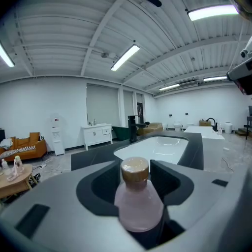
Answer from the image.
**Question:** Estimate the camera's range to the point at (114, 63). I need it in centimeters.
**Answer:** 180.9

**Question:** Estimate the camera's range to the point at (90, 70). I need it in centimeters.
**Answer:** 231.7

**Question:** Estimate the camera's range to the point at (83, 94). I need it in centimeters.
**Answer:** 258.9

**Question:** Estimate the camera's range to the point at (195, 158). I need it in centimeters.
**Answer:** 18.7

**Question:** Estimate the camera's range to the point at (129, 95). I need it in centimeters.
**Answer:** 401.7

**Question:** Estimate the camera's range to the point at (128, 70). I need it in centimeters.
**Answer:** 257.5

